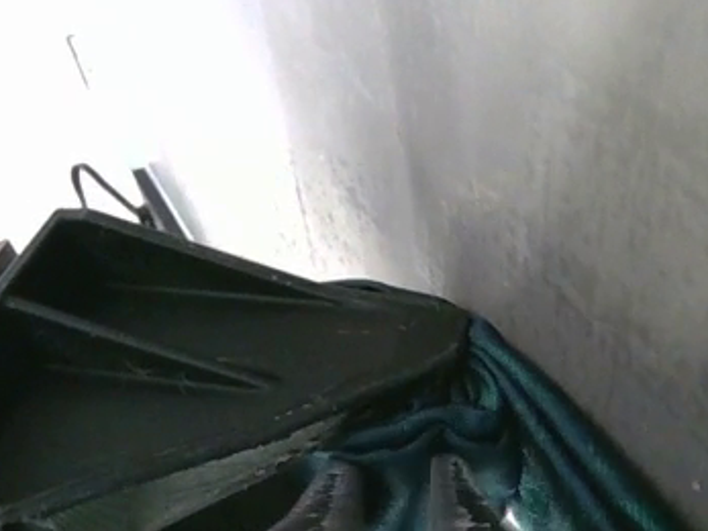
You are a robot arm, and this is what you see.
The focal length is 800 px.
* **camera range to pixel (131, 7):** 37.6 cm.
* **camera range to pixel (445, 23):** 11.3 cm.
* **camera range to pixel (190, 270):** 15.4 cm.
